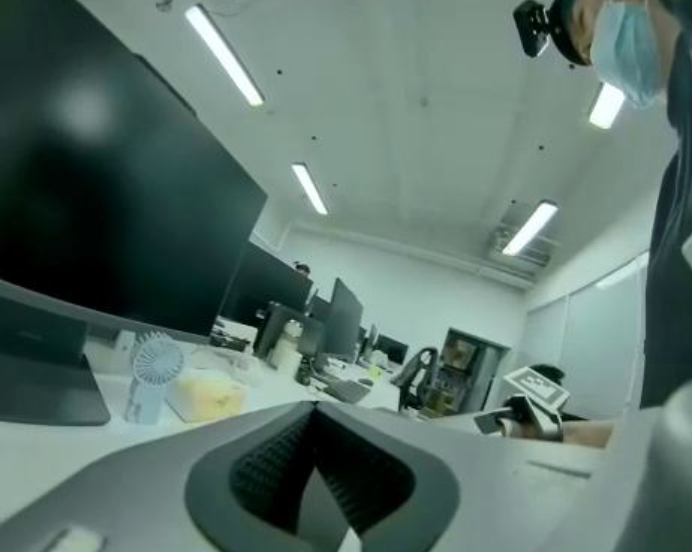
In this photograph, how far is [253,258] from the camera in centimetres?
98.6

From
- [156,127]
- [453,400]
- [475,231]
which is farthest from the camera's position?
[475,231]

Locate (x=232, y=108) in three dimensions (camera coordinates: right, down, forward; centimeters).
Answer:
(-157.7, -254.2, 267.8)

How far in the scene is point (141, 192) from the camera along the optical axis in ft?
0.675

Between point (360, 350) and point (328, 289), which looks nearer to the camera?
point (360, 350)

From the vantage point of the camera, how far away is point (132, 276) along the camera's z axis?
21.2 centimetres

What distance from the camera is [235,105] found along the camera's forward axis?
2.628m

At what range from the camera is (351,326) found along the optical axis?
116.1 centimetres

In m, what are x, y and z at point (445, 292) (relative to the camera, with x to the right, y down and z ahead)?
(1.809, 0.284, 4.015)

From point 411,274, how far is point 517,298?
2.036 meters

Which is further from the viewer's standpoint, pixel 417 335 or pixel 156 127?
pixel 417 335

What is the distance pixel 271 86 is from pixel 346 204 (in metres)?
2.558

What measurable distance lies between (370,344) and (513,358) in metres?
2.886

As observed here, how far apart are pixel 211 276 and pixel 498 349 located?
14.647 ft

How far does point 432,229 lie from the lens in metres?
4.472

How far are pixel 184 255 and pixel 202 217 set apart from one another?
65 millimetres

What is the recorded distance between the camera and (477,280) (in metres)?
3.984

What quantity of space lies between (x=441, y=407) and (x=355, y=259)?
10.151 feet

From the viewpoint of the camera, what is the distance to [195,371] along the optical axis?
32.9cm

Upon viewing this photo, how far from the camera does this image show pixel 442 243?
441.2cm

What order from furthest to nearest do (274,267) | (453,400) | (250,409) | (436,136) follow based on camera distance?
(453,400) → (436,136) → (274,267) → (250,409)

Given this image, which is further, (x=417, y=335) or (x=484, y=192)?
(x=417, y=335)

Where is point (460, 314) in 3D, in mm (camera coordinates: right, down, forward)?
(2032, 662, 3833)
